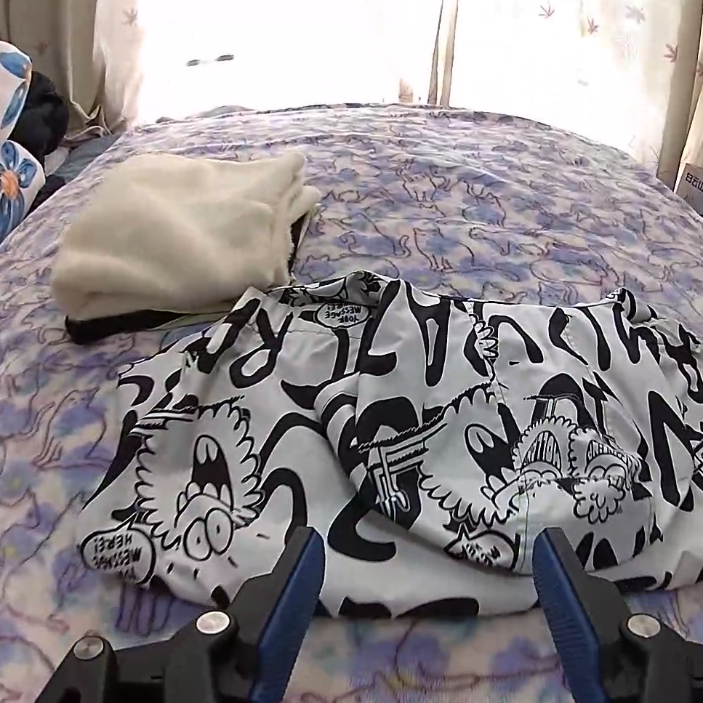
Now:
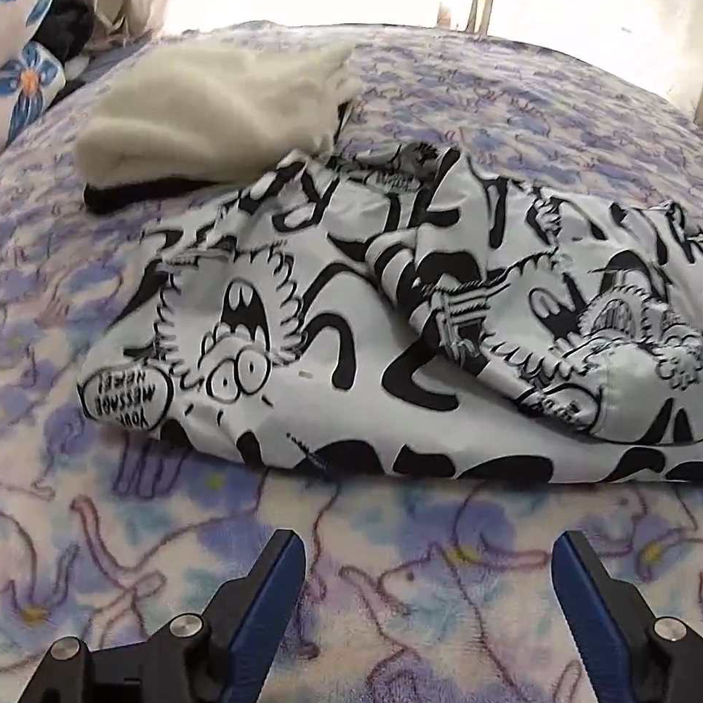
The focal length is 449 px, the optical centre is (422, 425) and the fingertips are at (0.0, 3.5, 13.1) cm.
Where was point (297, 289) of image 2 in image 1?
[254, 445]
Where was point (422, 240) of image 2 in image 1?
[362, 391]
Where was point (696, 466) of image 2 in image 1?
[624, 582]
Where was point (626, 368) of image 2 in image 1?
[543, 514]
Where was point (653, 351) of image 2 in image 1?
[573, 489]
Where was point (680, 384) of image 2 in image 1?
[600, 518]
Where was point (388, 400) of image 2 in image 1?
[333, 555]
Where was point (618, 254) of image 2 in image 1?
[551, 378]
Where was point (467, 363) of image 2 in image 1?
[400, 517]
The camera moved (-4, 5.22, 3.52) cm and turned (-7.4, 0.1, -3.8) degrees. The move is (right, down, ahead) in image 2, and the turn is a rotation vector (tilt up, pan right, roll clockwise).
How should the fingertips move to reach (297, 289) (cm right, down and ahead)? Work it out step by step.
Match in image 1: (254, 445)
Lens distortion: too large to triangulate
Depth by eye ≈ 26.4 cm
Right of the camera ≈ -7.8 cm
Down from the camera ≈ -8.5 cm
Offset = (right, down, depth) - fingertips = (-7.8, -8.5, 26.4) - (0.0, 3.5, 13.1) = (-7.8, -12.0, 13.3) cm
Between the fingers? no
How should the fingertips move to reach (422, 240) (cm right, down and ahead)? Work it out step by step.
Match in image 1: (362, 391)
Lens distortion: too large to triangulate
Depth by eye ≈ 27.2 cm
Right of the camera ≈ 0.0 cm
Down from the camera ≈ -11.9 cm
Offset = (right, down, depth) - fingertips = (0.0, -11.9, 27.2) - (0.0, 3.5, 13.1) = (0.0, -15.4, 14.1) cm
Between the fingers? no
